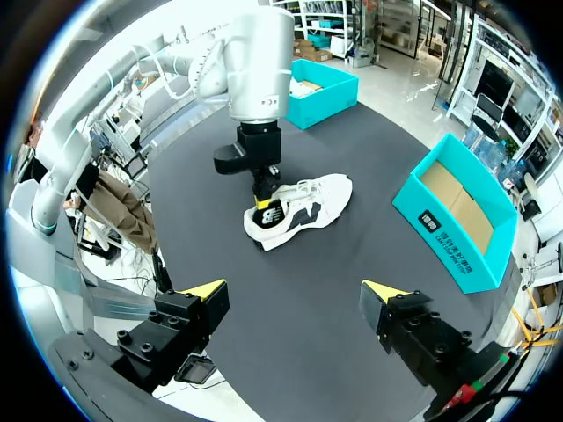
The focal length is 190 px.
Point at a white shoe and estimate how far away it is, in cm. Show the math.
Position in the image: (311, 202)
Endpoints: (290, 186), (307, 228)
Apparent size = √((307 − 290)² + (228 − 186)²) = 45 px
Physical size ≈ 10.9 cm
Distance from the camera = focal length × physical size / apparent size = 190 × 10.9 / 45 = 46.0 cm
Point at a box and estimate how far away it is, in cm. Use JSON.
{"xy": [452, 201], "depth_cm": 43.0}
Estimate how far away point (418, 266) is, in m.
0.387
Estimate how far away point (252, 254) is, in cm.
46.1
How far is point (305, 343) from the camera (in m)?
0.356
